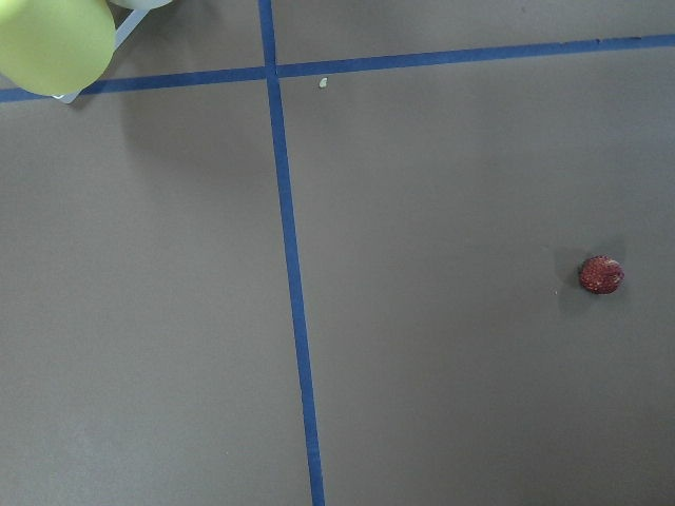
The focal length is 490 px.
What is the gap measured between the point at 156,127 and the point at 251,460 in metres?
0.272

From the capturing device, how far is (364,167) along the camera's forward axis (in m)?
0.390

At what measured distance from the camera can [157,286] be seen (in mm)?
383

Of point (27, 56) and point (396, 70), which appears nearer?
point (27, 56)

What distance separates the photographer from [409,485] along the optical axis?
40.0 centimetres

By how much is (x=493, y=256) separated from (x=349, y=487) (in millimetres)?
220

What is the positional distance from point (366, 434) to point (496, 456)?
10.9 centimetres

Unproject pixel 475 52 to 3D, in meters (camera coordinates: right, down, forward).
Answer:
(0.110, -0.163, 0.393)

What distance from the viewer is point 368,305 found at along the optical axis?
0.393m

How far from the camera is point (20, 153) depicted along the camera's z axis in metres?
0.373

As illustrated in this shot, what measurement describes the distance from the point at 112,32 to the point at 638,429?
493 millimetres

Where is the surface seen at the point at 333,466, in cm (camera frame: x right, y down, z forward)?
(-0.3, 17.0, 39.5)

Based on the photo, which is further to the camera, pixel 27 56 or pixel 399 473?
pixel 399 473

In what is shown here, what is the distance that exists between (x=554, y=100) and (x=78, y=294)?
0.407 m

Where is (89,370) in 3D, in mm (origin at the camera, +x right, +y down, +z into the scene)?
(-194, 89, 382)

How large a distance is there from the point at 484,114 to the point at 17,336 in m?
0.406

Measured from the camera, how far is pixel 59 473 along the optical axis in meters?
0.383

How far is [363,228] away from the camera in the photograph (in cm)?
39.1

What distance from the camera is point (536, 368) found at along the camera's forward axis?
403 millimetres

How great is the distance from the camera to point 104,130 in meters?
0.377
